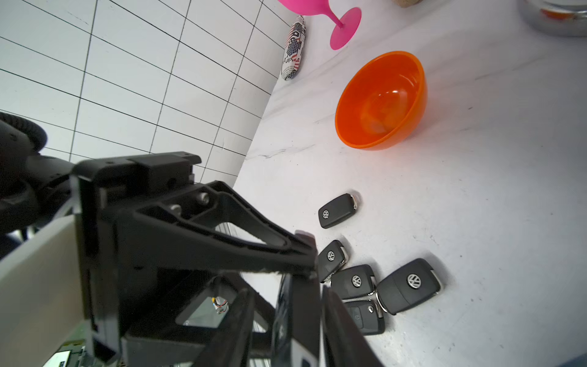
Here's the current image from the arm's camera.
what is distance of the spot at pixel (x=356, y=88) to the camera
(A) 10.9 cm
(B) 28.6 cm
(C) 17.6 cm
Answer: B
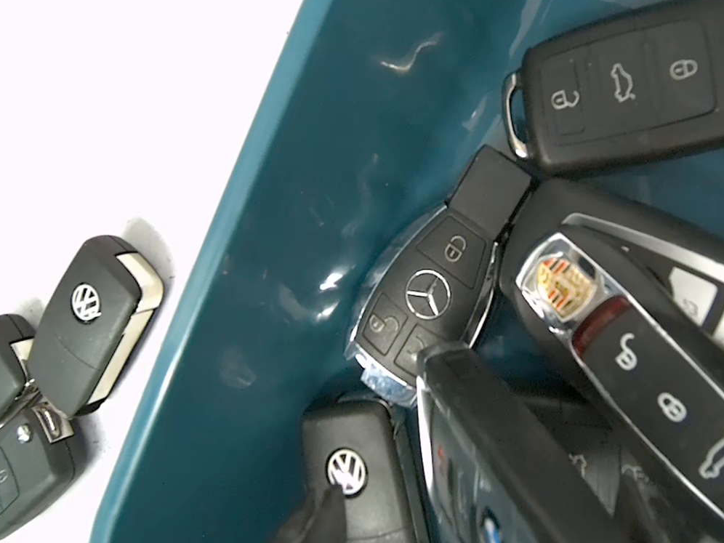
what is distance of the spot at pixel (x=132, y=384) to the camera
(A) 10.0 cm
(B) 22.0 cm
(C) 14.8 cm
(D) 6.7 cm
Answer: B
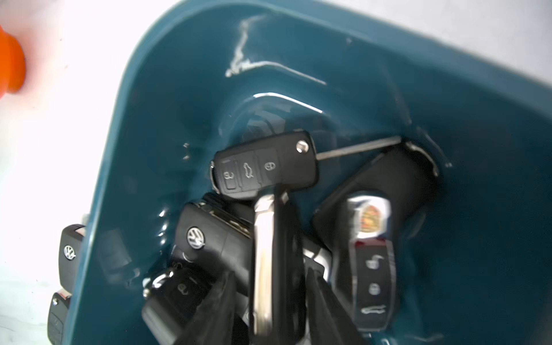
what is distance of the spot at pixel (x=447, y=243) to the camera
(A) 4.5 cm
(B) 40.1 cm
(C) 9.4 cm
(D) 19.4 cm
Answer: C
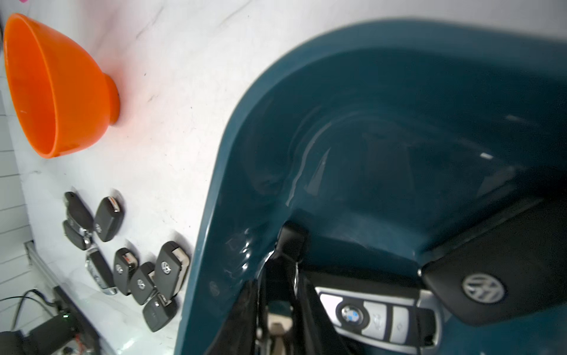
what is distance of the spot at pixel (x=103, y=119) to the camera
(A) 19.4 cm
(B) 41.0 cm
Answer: A
